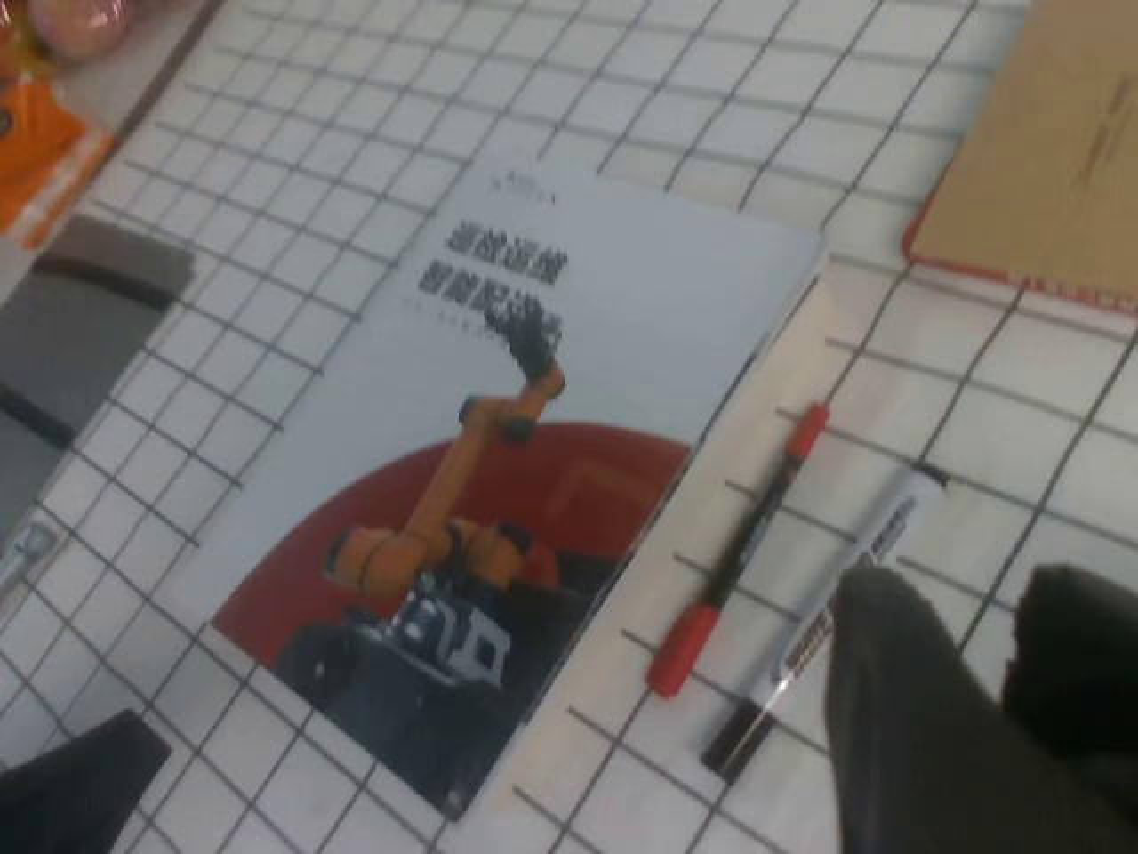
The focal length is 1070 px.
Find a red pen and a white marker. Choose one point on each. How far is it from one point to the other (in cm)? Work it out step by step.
Red pen: at (673, 662), depth ≈ 42.9 cm
White marker: at (914, 497), depth ≈ 40.8 cm
Offset across the image ≈ 11.1 cm
Depth offset = 42.9 - 40.8 = 2.1 cm
Straight-line distance = √(offset across the image² + depth offset²) = √(11.1² + 2.1²) = 11.3 cm
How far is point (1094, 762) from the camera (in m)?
0.100
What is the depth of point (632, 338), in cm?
47.5
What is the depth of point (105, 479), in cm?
67.3
